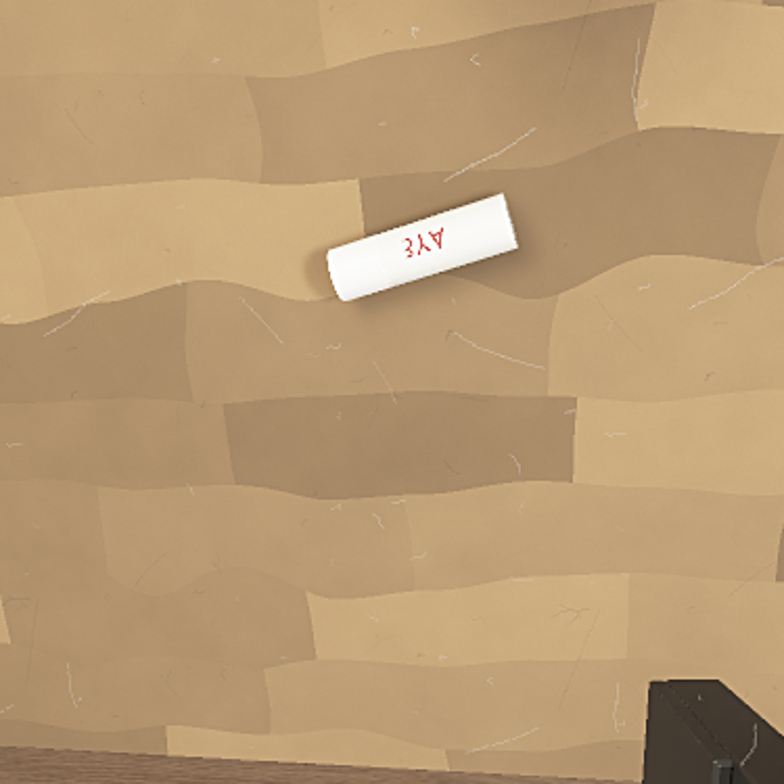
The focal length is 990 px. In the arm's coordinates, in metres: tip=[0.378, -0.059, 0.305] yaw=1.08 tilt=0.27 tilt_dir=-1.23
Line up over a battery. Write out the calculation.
Battery: pixel (423, 247)
Spot straight below the gripper: (456, 241)
Error right in the picture ~ -0.012 m
Error up in the picture ~ -0.002 m
Picture right, in the arm's axes = (cos(yaw), sin(yaw)) = (cos(1.08), sin(1.08)) = (0.471, 0.882)
Picture up, in the arm's axes = (-sin(yaw), cos(yaw)) = (-0.882, 0.471)
Move = error right * picture right + error up * picture up = -0.012 * (0.471, 0.882) + (-0.002) * (-0.882, 0.471) = (-0.004, -0.012) m
New position = tip + move = (0.378, -0.059) + (-0.004, -0.012) = (0.374, -0.071) m
Length of the move = sqrt((-0.004)**2 + (-0.012)**2) = 0.013 m
Lined up before the move (within 0.02 m)? 0.013 < 0.02, so yes
